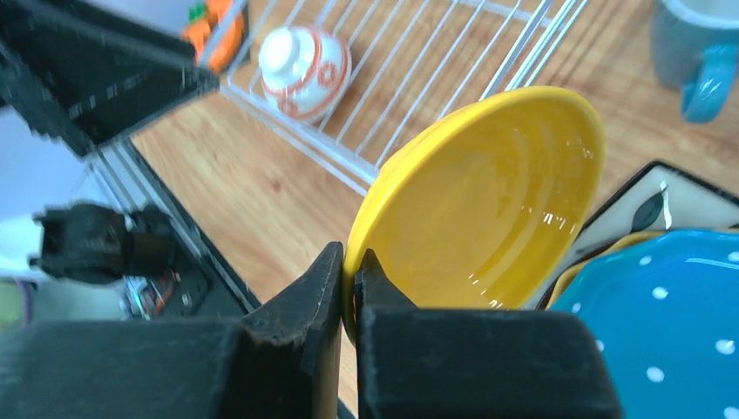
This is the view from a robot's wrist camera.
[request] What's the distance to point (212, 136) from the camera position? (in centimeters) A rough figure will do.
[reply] Maybe 54 centimeters.
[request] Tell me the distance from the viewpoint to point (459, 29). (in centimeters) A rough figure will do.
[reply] It's about 39 centimeters away.
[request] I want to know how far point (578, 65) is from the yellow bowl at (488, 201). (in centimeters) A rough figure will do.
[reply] Straight line: 24 centimeters.
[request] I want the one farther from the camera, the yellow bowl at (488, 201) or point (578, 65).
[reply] I think point (578, 65).
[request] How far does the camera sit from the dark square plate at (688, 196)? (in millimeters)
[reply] 261 millimeters, roughly.
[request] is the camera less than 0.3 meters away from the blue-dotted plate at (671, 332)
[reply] yes
